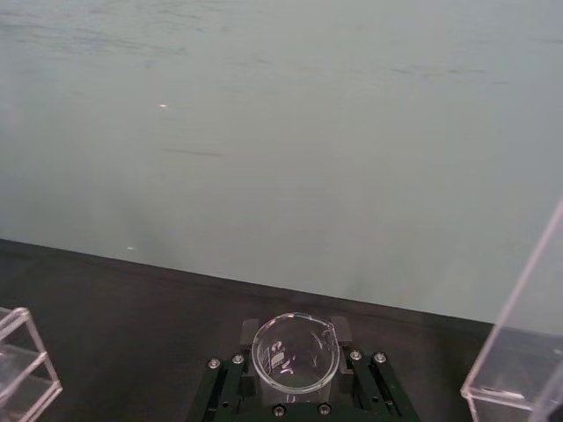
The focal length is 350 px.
1. Taking depth into account, what's the distance between the point at (408, 230) and the point at (379, 325) (cm)? Reply in plain English.
Around 43.7 cm.
2. I'd like the distance from the camera to the point at (408, 230). Use cm. Reply in plain English.
68.4 cm or so.
3. How far into the scene is the point at (470, 309), counting from the camera (cm)? Reply in plain English.
Looks like 76.0 cm.
